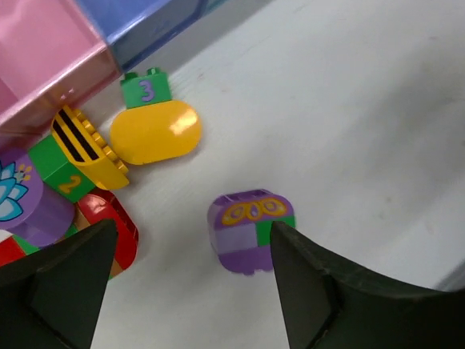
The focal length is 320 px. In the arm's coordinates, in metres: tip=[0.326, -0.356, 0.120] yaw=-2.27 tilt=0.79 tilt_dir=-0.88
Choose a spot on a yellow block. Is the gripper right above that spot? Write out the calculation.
Yellow block: pixel (158, 132)
Going straight down, the gripper lands at: (173, 198)
Gap right in the image ≈ -0.013 m
Gap up in the image ≈ 0.049 m
Image right, in the arm's axes = (cos(yaw), sin(yaw)) = (cos(-2.27), sin(-2.27)) = (-0.644, -0.765)
Image up, in the arm's axes = (-sin(yaw), cos(yaw)) = (0.765, -0.644)
Move = gap right × image right + gap up × image up = -0.013 × (-0.644, -0.765) + 0.049 × (0.765, -0.644) = (0.046, -0.022) m
Goal = tip + move = (0.326, -0.356) + (0.046, -0.022) = (0.372, -0.378) m
Distance to move = √(0.046² + (-0.022)²) = 0.051 m
Lined up (within 0.02 m)? 0.051 ≥ 0.02, so no
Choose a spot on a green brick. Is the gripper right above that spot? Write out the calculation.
Green brick: pixel (262, 226)
Going straight down, the gripper lands at: (173, 198)
Gap right in the image ≈ 0.065 m
Gap up in the image ≈ -0.020 m
Image right, in the arm's axes = (cos(yaw), sin(yaw)) = (cos(-2.27), sin(-2.27)) = (-0.644, -0.765)
Image up, in the arm's axes = (-sin(yaw), cos(yaw)) = (0.765, -0.644)
Move = gap right × image right + gap up × image up = 0.065 × (-0.644, -0.765) + (-0.020) × (0.765, -0.644) = (-0.057, -0.037) m
Goal = tip + move = (0.326, -0.356) + (-0.057, -0.037) = (0.269, -0.393) m
Distance to move = √((-0.057)² + (-0.037)²) = 0.068 m
Lined up (within 0.02 m)? 0.068 ≥ 0.02, so no
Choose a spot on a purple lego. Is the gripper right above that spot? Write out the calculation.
Purple lego: pixel (21, 205)
Going straight down, the gripper lands at: (173, 198)
Gap right in the image ≈ -0.092 m
Gap up in the image ≈ 0.006 m (measured parallel to the ground, though from here the point appears below the landing spot)
Image right, in the arm's axes = (cos(yaw), sin(yaw)) = (cos(-2.27), sin(-2.27)) = (-0.644, -0.765)
Image up, in the arm's axes = (-sin(yaw), cos(yaw)) = (0.765, -0.644)
Move = gap right × image right + gap up × image up = -0.092 × (-0.644, -0.765) + 0.006 × (0.765, -0.644) = (0.064, 0.067) m
Goal = tip + move = (0.326, -0.356) + (0.064, 0.067) = (0.390, -0.289) m
Distance to move = √(0.064² + 0.067²) = 0.093 m
Lined up (within 0.02 m)? 0.093 ≥ 0.02, so no
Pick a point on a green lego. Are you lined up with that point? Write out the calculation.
Green lego: pixel (149, 89)
Going straight down, the gripper lands at: (173, 198)
Gap right in the image ≈ -0.018 m
Gap up in the image ≈ 0.079 m
Image right, in the arm's axes = (cos(yaw), sin(yaw)) = (cos(-2.27), sin(-2.27)) = (-0.644, -0.765)
Image up, in the arm's axes = (-sin(yaw), cos(yaw)) = (0.765, -0.644)
Move = gap right × image right + gap up × image up = -0.018 × (-0.644, -0.765) + 0.079 × (0.765, -0.644) = (0.072, -0.037) m
Goal = tip + move = (0.326, -0.356) + (0.072, -0.037) = (0.398, -0.393) m
Distance to move = √(0.072² + (-0.037)²) = 0.081 m
Lined up (within 0.02 m)? 0.081 ≥ 0.02, so no
